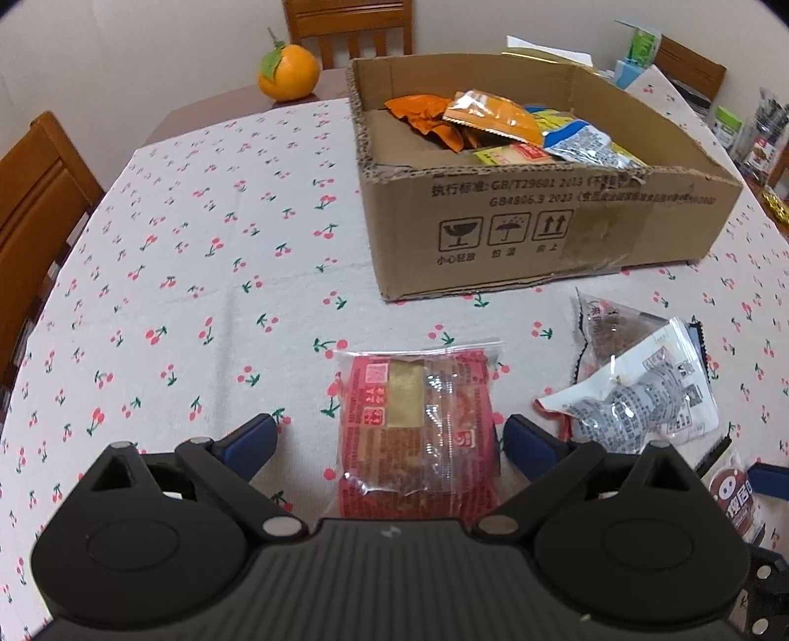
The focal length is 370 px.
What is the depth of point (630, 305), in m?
0.188
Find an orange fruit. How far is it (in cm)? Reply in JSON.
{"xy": [297, 72], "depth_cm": 35.5}
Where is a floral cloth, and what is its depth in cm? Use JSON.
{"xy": [203, 303], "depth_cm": 20.2}
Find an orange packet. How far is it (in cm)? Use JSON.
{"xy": [478, 110], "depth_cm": 22.5}
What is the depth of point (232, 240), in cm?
23.3
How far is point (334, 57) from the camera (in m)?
0.906
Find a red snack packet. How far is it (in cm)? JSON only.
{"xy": [417, 432], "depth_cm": 13.2}
